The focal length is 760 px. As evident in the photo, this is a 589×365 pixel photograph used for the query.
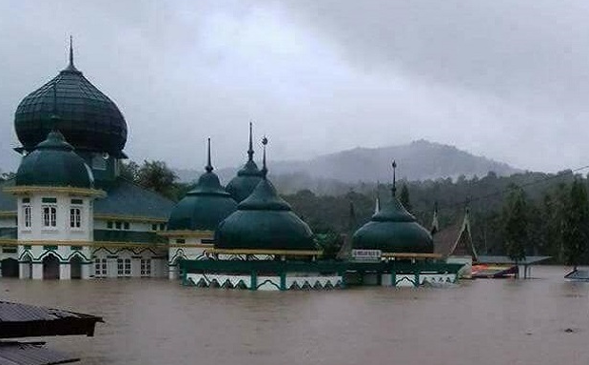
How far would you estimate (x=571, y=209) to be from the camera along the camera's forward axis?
58455mm

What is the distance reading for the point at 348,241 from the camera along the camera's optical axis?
6759 centimetres

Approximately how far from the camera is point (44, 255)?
45.4m

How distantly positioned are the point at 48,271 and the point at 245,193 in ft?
51.2

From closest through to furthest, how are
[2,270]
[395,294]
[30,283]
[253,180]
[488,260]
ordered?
[395,294] → [30,283] → [2,270] → [253,180] → [488,260]

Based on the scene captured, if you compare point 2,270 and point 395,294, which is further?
point 2,270

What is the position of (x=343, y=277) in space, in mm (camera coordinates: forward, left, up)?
(39571, -2568, -4939)

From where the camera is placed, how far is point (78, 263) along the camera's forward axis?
4671 centimetres

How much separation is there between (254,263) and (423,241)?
38.2 ft

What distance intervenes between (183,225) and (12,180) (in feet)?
43.8

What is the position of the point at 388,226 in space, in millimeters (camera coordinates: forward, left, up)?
(43178, -5336, -2480)

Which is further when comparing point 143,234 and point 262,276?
point 143,234

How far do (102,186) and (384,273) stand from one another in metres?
22.0

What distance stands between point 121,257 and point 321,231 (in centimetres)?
1299

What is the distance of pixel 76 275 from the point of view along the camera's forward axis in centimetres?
4692

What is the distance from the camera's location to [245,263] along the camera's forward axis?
117 feet

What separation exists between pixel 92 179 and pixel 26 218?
470 cm

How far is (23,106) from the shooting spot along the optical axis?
2102 inches

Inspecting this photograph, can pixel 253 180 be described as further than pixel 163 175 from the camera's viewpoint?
No

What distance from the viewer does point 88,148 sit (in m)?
53.5

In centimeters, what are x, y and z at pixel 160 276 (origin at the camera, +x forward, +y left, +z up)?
(5038, 882, -620)

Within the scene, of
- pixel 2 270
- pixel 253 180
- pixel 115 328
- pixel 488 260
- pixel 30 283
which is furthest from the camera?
pixel 488 260

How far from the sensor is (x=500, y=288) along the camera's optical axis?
4206 centimetres
